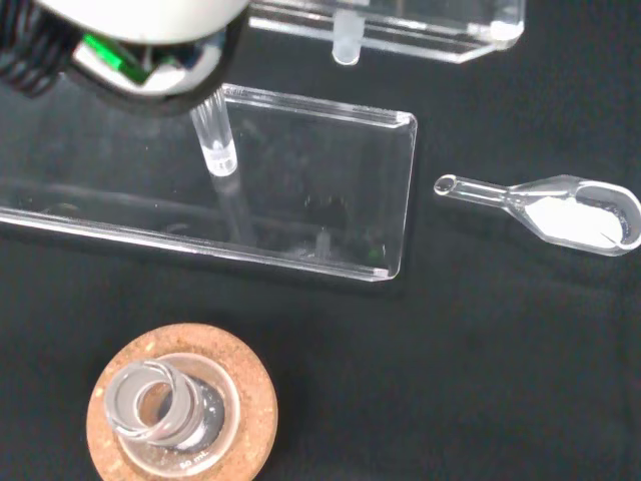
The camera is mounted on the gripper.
<question>Check which of the scoop at (561, 209) and point (539, 48) is farther from the camera.</question>
<answer>point (539, 48)</answer>
<question>Which one's further back, point (144, 248) or point (230, 414)?</question>
<answer>point (144, 248)</answer>
<question>Depth to point (291, 254), please. I need it in metres.</question>
<answer>0.311</answer>
<question>Measure how far point (291, 254) and the scoop at (561, 209) are from each other. I need it in metres.</question>
<answer>0.138</answer>
<question>Point (249, 162) — depth in metres?</question>
<answer>0.327</answer>
<question>what depth is point (498, 112) at
I need it in metres.</question>
<answer>0.344</answer>
